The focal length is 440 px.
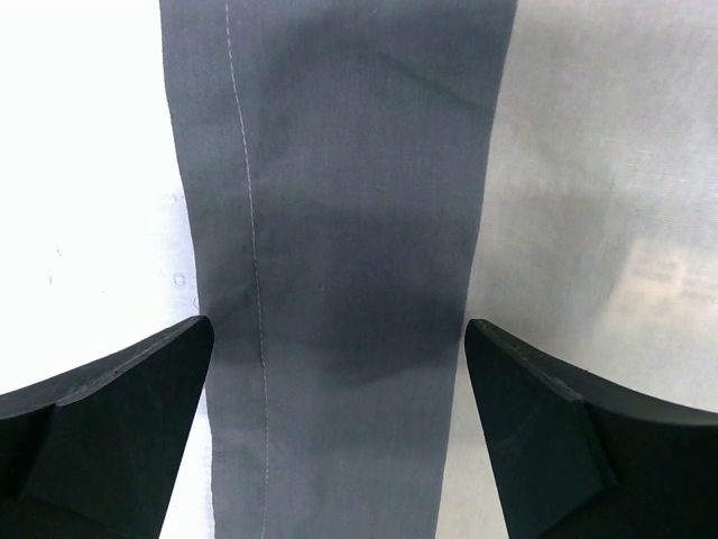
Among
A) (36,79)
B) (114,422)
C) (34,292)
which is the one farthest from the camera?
(34,292)

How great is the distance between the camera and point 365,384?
16.0 centimetres

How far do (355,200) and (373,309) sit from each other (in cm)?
3.7

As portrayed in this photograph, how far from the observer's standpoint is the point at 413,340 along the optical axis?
0.152 metres

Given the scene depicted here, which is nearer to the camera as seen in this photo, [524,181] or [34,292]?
[524,181]

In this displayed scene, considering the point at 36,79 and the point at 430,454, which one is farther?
the point at 430,454

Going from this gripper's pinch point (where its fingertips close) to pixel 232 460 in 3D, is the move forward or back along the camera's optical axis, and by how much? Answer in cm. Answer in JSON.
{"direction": "forward", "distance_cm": 3.0}

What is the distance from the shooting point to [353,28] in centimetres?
11.8

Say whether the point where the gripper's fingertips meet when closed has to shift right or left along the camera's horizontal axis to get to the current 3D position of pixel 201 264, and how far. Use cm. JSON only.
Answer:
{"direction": "left", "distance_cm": 4.7}

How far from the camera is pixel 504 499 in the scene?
0.114 meters

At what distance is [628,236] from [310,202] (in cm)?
9.7

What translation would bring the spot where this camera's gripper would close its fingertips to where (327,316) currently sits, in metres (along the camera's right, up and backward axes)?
(-0.004, 0.003, -0.002)

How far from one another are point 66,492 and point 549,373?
3.75 inches

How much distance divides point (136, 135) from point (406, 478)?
0.521ft

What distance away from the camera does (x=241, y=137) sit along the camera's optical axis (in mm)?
133

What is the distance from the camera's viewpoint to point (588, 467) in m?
0.073

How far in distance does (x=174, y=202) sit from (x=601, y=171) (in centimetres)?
13.3

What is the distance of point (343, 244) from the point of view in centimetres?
14.2

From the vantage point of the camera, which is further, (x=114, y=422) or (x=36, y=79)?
(x=36, y=79)

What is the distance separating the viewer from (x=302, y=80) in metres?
0.125

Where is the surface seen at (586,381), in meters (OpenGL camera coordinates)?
(0.048, -0.021, -0.090)

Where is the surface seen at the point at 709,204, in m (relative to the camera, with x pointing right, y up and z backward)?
(0.102, 0.021, -0.125)

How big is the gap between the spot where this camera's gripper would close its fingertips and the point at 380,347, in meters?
0.017

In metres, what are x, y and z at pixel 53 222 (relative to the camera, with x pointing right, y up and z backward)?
(-0.106, 0.019, -0.152)

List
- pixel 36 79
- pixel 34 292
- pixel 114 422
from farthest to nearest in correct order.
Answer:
pixel 34 292 > pixel 36 79 > pixel 114 422

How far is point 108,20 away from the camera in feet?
0.423

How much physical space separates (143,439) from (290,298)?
0.064 m
